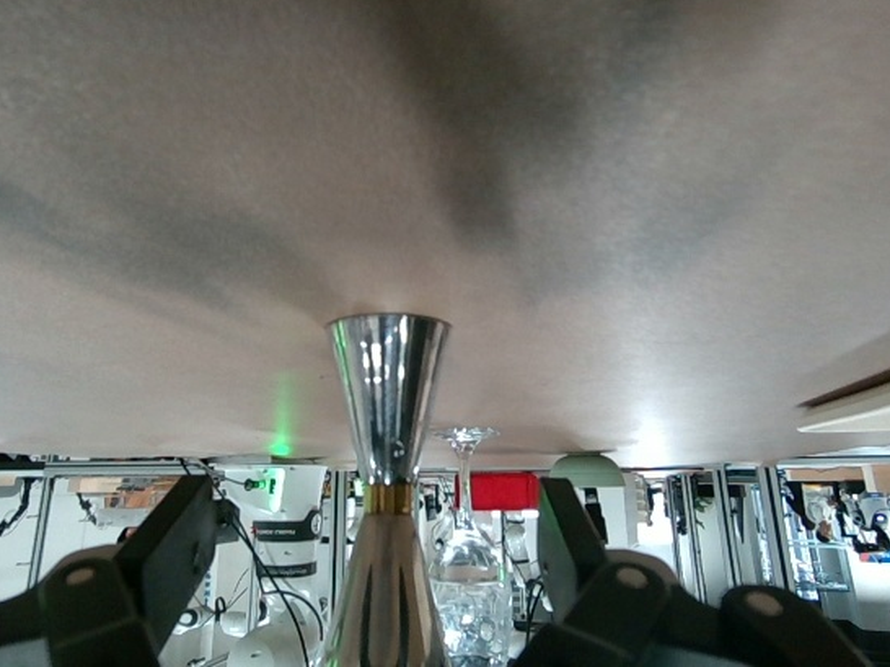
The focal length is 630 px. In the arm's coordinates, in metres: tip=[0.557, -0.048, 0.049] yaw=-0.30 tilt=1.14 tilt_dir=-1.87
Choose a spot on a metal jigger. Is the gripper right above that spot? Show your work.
Metal jigger: at (385, 455)
Spot straight below the gripper: (373, 318)
Offset right in the picture ≈ 0.001 m
Offset up in the picture ≈ -0.021 m
Picture right, in the arm's axes = (cos(yaw), sin(yaw)) = (cos(-0.30), sin(-0.30)) = (0.955, -0.296)
Picture up, in the arm's axes = (-sin(yaw), cos(yaw)) = (0.296, 0.955)
Move = offset right × picture right + offset up × picture up = 0.001 × (0.955, -0.296) + (-0.021) × (0.296, 0.955) = (-0.005, -0.020) m
New position = tip + move = (0.557, -0.048) + (-0.005, -0.020) = (0.552, -0.068) m
Distance to move = √((-0.005)² + (-0.020)²) = 0.021 m
Lined up (within 0.02 m)? 0.021 ≥ 0.02, so no
